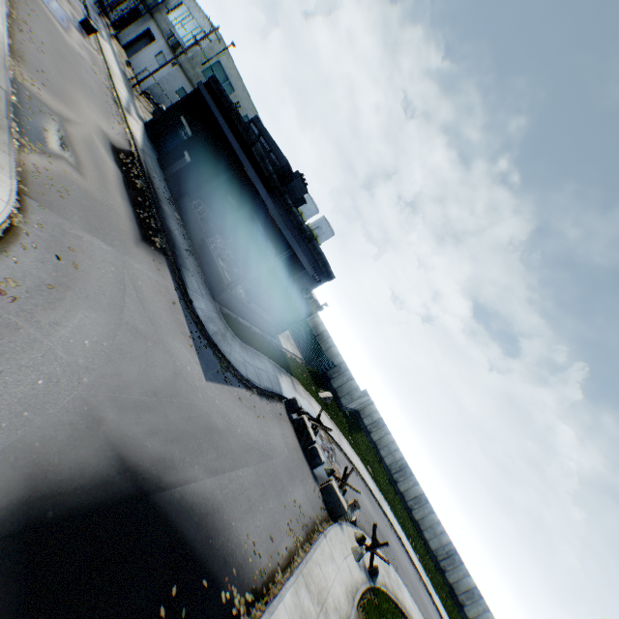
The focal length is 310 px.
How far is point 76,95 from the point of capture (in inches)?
659

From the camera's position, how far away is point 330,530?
15.5 meters

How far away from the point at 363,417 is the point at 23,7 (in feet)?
169

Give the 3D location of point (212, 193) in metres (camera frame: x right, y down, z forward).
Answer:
(-7.14, -8.50, 22.75)

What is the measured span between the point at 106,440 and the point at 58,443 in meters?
1.11

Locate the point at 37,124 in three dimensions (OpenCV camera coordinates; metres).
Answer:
(-10.29, -7.00, 11.70)

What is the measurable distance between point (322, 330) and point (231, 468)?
31.1 m

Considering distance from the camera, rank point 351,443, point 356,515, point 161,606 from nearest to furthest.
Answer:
point 161,606 < point 356,515 < point 351,443

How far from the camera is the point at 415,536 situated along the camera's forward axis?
37.9 m

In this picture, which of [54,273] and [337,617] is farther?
[337,617]

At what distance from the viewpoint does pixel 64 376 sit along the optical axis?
7082 mm

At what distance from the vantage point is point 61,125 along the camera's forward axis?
43.9 feet

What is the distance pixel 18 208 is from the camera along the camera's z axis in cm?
859

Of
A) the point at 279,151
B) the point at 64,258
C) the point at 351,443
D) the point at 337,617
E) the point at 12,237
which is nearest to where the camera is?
the point at 12,237

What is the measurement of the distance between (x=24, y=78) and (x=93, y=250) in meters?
8.71

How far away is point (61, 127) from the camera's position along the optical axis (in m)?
13.3

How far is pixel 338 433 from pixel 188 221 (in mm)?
22939

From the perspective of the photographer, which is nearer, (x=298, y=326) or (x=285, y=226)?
(x=285, y=226)

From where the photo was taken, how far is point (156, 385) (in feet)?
32.1

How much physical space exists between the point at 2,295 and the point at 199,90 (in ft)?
83.8

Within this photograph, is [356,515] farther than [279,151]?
No

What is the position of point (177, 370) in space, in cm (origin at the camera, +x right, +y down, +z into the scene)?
(-482, 224, 1130)

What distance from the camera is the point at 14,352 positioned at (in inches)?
250
